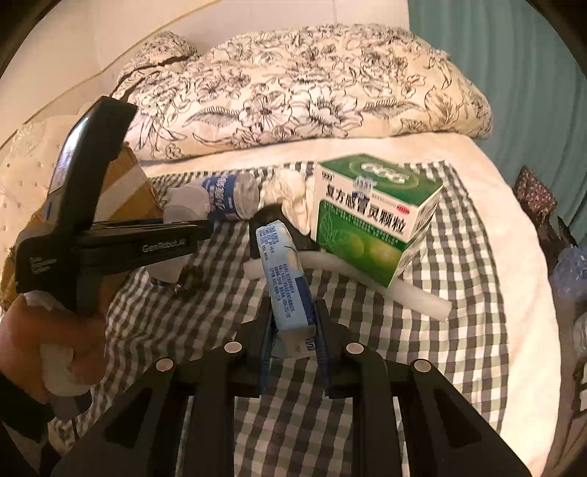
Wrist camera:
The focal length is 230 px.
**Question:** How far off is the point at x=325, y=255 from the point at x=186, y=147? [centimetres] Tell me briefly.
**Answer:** The point at x=186, y=147 and the point at x=325, y=255 are 41.5 cm apart.

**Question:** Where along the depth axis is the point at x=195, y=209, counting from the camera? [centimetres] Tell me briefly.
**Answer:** From where the picture was taken, the point at x=195, y=209 is about 19.6 cm away.

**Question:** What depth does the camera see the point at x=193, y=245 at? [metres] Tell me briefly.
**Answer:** The camera sees the point at x=193, y=245 at a depth of 0.142 m.

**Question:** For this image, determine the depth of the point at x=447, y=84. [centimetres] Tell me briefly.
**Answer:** From where the picture was taken, the point at x=447, y=84 is about 31.6 cm away.

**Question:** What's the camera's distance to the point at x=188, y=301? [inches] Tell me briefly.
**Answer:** Looking through the camera, the point at x=188, y=301 is about 9.0 in away.

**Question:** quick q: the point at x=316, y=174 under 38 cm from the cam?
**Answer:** yep

